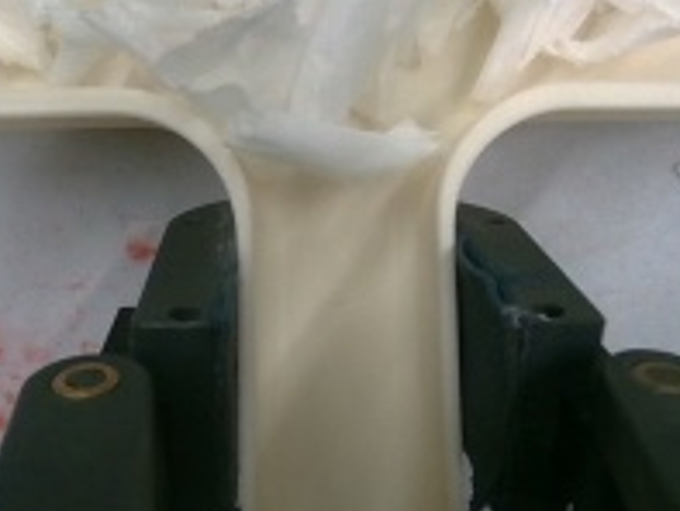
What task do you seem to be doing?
I seem to be carrying loose white scraps on a cream-coloured, scoop-like item, perhaps to tidy up.

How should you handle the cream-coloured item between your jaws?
Keep a firm grip and hold it level so the loose pieces resting on it don't spill.

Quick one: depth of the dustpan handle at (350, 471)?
About 93 millimetres

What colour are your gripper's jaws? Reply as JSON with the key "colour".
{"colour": "black"}

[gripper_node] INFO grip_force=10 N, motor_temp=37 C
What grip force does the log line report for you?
The log line reports a grip force of 10 N.

